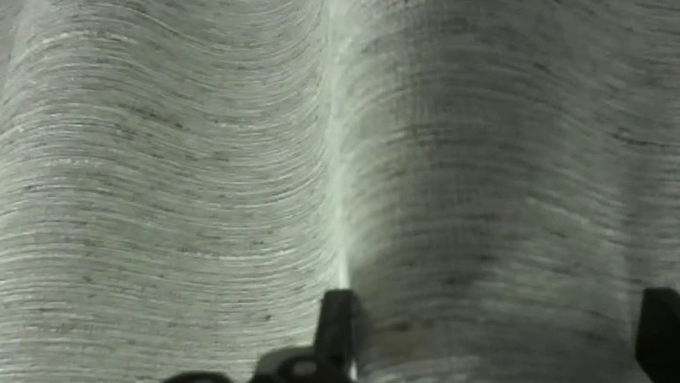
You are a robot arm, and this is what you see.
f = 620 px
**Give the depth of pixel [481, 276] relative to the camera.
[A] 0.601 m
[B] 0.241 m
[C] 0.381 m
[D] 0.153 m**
[D]

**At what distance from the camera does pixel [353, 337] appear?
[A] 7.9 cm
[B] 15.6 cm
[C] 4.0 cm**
[B]

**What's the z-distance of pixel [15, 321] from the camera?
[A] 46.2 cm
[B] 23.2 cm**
[B]

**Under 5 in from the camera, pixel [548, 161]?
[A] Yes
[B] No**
[B]

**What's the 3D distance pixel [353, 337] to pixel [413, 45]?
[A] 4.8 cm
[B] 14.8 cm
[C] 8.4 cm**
[C]

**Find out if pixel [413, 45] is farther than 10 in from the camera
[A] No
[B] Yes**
[A]

